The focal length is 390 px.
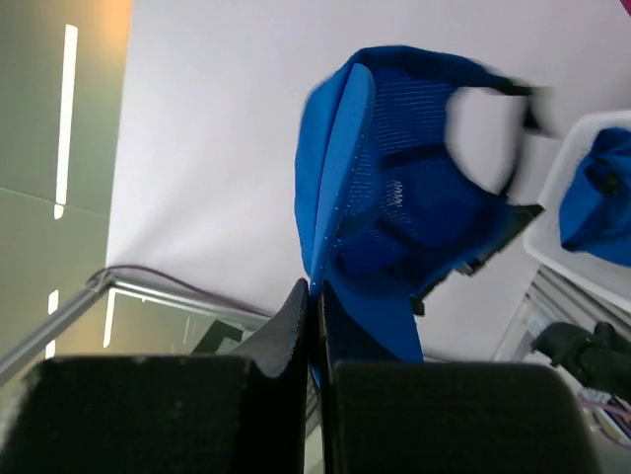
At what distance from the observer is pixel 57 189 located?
0.980m

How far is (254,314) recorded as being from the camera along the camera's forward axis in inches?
34.35

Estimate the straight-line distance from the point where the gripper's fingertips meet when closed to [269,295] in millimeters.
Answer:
735

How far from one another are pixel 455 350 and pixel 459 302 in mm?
131

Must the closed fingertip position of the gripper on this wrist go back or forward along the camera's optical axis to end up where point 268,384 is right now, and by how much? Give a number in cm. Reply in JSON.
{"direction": "back", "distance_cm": 10.5}

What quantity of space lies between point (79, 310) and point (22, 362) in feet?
0.481

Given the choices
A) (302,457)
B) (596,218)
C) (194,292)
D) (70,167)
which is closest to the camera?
(302,457)

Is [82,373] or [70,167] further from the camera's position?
[70,167]

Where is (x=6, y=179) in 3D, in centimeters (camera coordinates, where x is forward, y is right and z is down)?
(97.8, -80.5, -15.4)

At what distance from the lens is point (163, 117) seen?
0.732m

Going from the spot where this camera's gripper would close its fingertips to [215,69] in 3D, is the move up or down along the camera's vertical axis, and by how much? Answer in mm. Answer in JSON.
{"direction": "up", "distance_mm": 327}

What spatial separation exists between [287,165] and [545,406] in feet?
2.477

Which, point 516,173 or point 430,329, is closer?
point 516,173

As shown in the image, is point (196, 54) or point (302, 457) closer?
point (302, 457)

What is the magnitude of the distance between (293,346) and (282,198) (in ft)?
2.352

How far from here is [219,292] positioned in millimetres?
866

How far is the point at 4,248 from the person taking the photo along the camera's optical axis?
3.440 feet

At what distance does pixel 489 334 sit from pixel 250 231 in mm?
605

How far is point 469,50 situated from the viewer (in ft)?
2.257

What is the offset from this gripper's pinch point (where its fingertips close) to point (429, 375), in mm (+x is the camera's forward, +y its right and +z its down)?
(-116, 11, -5)

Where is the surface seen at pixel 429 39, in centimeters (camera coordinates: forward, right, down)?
(68.2, 19.5, -35.5)

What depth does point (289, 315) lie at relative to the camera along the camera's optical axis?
105mm

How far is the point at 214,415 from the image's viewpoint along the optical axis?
0.104ft

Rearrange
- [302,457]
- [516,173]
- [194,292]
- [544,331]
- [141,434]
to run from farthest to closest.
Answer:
[194,292] > [516,173] > [544,331] > [302,457] > [141,434]

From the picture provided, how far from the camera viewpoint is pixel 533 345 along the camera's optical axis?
23.06 inches

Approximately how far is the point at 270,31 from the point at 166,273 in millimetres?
537

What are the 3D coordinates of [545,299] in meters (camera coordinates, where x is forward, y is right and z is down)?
(0.793, 0.469, 0.125)
